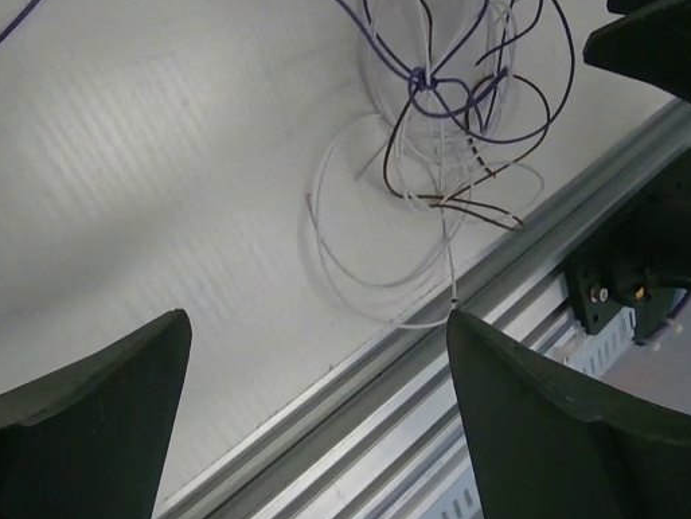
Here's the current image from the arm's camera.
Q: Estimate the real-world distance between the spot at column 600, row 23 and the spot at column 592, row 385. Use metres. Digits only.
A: 0.360
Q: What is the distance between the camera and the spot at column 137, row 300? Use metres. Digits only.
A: 0.217
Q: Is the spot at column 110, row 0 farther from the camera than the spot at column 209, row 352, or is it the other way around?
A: spot at column 209, row 352
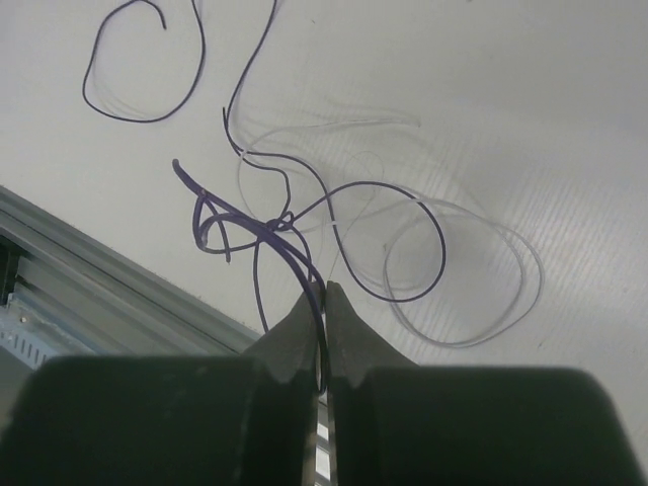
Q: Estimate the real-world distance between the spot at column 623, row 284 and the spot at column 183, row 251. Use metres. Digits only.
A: 0.315
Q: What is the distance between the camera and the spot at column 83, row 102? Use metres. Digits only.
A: 0.353
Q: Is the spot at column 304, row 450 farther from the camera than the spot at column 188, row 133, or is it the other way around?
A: spot at column 188, row 133
